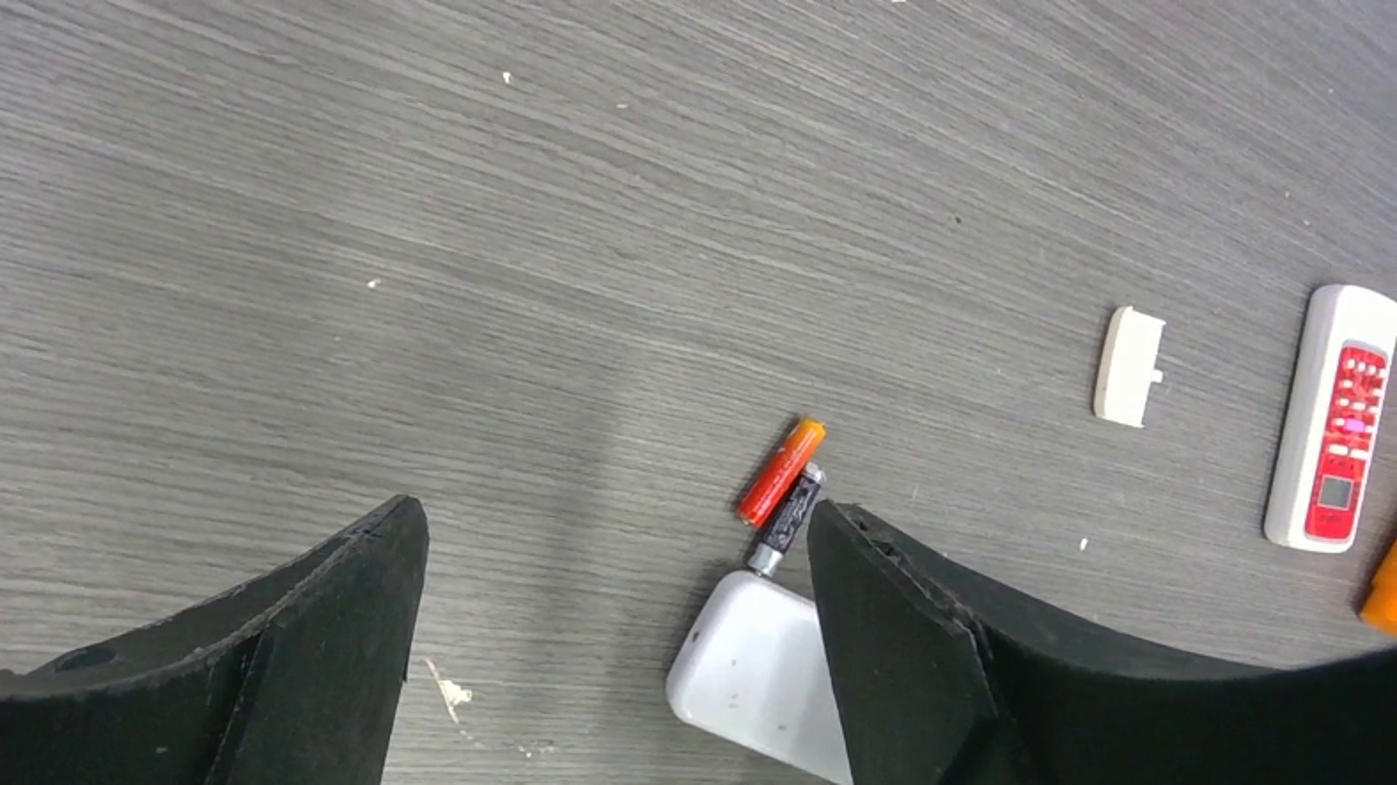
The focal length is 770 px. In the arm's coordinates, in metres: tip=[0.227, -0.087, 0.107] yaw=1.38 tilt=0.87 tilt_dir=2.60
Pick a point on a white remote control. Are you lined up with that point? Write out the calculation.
White remote control: at (1337, 399)
Going straight down, the gripper lands at: (513, 466)
Offset right in the picture ≈ 0.407 m
Offset up in the picture ≈ 0.018 m
Picture right, in the arm's axes = (cos(yaw), sin(yaw)) = (cos(1.38), sin(1.38)) = (0.190, 0.982)
Picture up, in the arm's axes = (-sin(yaw), cos(yaw)) = (-0.982, 0.190)
Move = offset right · picture right + offset up · picture up = 0.407 · (0.190, 0.982) + 0.018 · (-0.982, 0.190) = (0.060, 0.403) m
Target = tip + move = (0.227, -0.087) + (0.060, 0.403) = (0.287, 0.316) m
Distance to move = √(0.060² + 0.403²) = 0.407 m
Lined up (within 0.02 m)? 0.407 ≥ 0.02, so no
